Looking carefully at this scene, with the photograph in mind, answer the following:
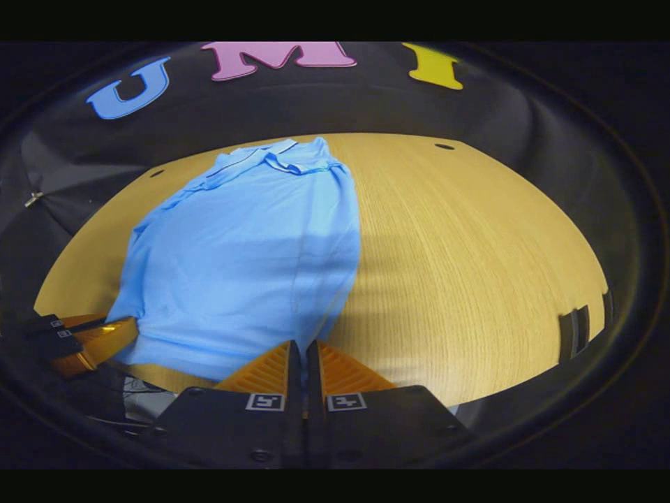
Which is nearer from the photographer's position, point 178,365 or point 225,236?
point 178,365

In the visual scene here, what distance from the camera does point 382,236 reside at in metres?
0.226

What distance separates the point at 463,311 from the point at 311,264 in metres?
0.156

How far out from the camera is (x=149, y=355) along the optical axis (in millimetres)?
111

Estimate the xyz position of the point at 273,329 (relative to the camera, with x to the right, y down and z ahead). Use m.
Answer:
(-0.047, 0.069, 0.151)

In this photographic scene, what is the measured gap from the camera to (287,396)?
6.6 centimetres

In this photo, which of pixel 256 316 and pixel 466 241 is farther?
pixel 466 241

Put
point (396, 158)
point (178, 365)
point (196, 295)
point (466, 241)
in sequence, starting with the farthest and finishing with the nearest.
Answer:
point (396, 158) → point (466, 241) → point (196, 295) → point (178, 365)

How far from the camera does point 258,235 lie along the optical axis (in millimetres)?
228

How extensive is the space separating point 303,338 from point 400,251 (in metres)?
0.133

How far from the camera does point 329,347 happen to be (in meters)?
0.125

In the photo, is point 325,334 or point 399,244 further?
point 399,244

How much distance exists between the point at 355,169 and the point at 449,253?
0.782 feet

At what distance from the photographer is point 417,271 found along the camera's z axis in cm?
19.2

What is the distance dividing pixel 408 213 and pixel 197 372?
301mm

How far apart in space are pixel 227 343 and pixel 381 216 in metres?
0.224

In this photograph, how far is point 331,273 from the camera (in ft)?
0.627

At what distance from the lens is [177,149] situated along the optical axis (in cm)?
51.4

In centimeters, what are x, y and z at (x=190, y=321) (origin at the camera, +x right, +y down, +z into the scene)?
(-12.8, 7.0, 14.7)

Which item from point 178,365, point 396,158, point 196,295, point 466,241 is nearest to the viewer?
point 178,365

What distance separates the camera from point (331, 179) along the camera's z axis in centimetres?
31.8

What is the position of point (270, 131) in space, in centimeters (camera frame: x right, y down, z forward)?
(-18.8, -45.9, 56.0)

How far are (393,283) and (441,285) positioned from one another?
0.050 meters
